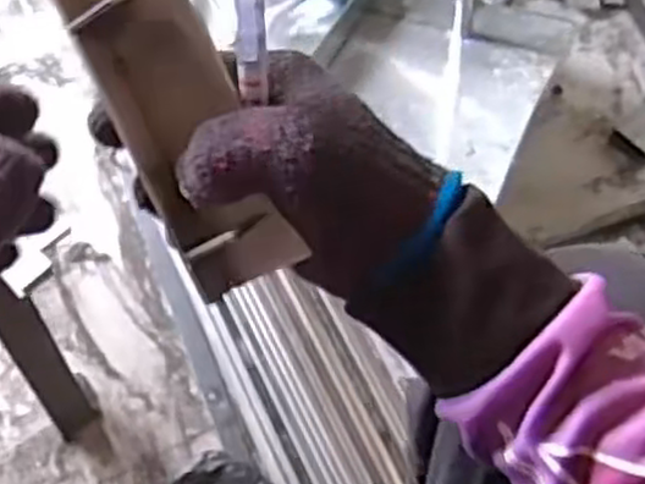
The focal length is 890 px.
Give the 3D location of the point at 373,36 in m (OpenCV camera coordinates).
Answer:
(0.060, -0.254, 1.110)

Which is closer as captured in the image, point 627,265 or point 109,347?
point 627,265

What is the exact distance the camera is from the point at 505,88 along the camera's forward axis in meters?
1.052

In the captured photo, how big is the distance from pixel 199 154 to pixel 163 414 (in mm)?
608

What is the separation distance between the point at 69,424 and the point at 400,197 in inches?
24.55

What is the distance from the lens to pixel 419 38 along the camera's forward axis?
1098 mm

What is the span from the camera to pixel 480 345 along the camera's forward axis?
348 mm

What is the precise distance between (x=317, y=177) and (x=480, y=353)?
0.093 meters

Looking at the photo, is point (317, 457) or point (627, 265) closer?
point (627, 265)

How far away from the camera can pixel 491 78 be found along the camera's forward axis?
1.059m

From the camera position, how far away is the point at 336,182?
32.9cm

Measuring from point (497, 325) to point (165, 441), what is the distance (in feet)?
1.975

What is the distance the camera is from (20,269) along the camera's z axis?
0.515 metres

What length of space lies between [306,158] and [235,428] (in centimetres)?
61.2

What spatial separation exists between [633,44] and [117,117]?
93.1 centimetres

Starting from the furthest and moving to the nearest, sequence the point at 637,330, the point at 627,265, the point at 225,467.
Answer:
the point at 225,467 → the point at 627,265 → the point at 637,330

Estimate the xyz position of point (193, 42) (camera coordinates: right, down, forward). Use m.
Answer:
(-0.051, -0.079, 0.345)

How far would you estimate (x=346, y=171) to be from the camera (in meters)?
0.328

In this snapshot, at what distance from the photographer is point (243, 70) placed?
0.339 metres

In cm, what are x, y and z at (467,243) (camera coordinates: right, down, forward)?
(5.1, 0.0, 33.4)

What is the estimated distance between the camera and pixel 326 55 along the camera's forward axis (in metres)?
1.043

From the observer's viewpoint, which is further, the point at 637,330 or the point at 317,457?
the point at 317,457

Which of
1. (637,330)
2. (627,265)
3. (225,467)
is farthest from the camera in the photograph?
(225,467)
